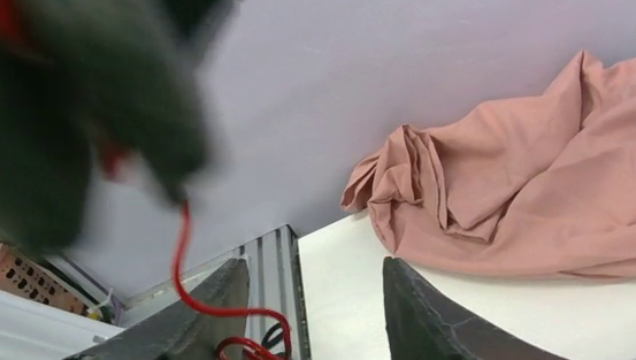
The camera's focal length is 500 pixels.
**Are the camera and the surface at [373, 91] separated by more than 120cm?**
No.

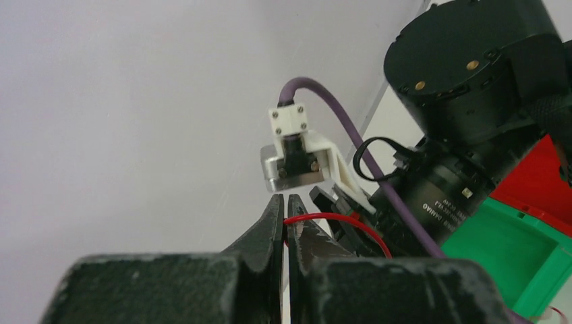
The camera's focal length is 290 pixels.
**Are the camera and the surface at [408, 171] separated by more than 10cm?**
Yes.

